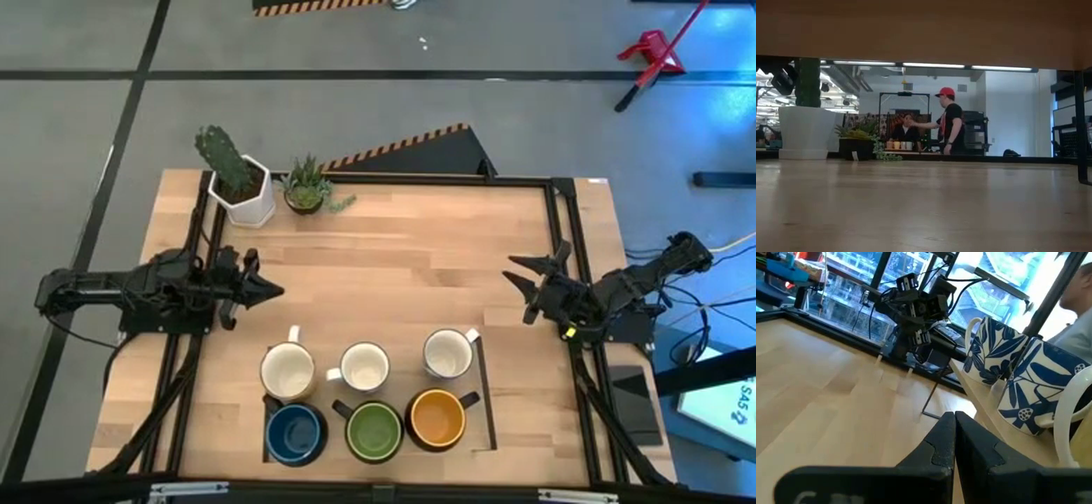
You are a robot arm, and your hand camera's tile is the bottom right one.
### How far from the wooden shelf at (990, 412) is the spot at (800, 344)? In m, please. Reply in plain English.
Close to 0.514 meters.

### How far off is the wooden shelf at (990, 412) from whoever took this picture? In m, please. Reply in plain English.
Looks like 0.298 meters.

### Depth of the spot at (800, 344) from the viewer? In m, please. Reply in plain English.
Roughly 0.587 meters.

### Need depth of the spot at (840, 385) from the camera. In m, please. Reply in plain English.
Roughly 0.492 meters.

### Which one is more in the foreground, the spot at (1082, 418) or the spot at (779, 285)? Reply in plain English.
The spot at (1082, 418) is closer.

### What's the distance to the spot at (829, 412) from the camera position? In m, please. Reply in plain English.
Somewhere near 0.395 meters.

